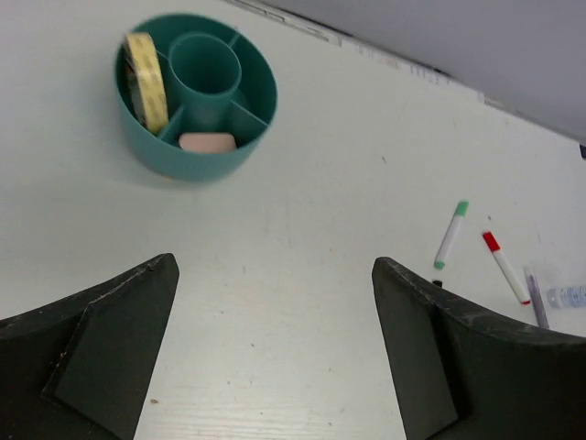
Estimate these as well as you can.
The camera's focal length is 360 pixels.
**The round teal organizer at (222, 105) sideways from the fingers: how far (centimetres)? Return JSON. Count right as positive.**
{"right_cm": -5.3}

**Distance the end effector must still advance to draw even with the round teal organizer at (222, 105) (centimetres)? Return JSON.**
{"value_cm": 20.5}

